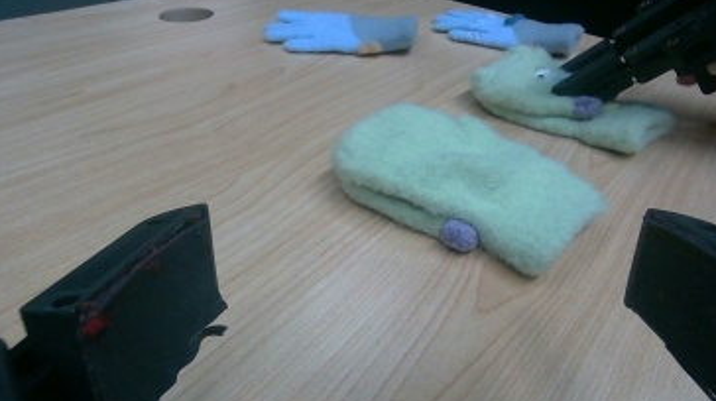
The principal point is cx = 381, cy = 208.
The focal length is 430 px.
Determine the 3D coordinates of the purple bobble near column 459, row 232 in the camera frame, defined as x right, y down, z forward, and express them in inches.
(1.2, 0.4, 6.8)
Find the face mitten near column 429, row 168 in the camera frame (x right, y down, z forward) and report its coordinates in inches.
(0.8, -0.7, 7.3)
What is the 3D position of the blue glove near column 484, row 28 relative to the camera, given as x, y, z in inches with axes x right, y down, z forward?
(3.7, -6.5, 15.4)
